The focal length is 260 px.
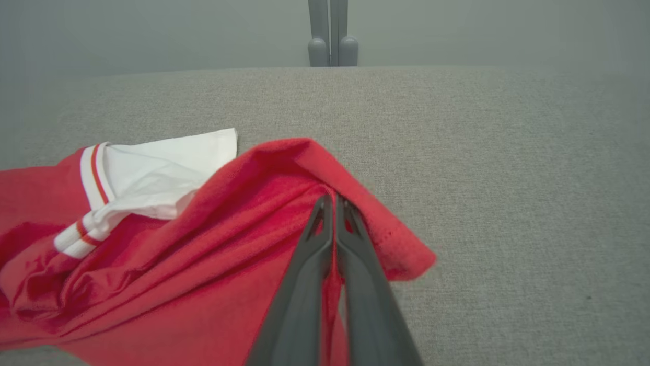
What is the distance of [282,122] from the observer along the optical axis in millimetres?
250

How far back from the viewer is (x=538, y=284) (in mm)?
169

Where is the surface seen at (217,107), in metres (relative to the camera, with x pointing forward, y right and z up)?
(0.268, -0.113, 0.079)

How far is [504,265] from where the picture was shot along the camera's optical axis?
175 millimetres

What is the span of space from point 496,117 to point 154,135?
0.333 m

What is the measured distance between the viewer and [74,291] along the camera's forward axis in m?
0.156

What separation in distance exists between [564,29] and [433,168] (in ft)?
1.801

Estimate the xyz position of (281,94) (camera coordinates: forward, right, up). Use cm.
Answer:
(27.7, -4.7, 9.5)

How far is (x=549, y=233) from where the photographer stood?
18.6cm

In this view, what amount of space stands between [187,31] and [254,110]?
0.417 m

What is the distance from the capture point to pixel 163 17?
49.9 cm

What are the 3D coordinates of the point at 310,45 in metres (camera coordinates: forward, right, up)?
(0.548, -0.032, 0.295)

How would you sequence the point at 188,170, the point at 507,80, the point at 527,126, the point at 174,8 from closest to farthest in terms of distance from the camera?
the point at 188,170, the point at 527,126, the point at 507,80, the point at 174,8

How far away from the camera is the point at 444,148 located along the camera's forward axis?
0.227 metres

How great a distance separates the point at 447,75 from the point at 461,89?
0.090 ft

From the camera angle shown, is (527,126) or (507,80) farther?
(507,80)

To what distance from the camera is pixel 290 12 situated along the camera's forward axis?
49.2 centimetres

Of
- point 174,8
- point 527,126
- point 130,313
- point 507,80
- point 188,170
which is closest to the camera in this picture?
point 130,313

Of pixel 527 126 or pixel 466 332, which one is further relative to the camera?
pixel 527 126

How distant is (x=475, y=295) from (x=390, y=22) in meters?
0.517

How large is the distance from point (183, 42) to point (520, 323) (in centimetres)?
69.9

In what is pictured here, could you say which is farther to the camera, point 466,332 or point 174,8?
point 174,8

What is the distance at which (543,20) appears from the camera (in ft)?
1.555
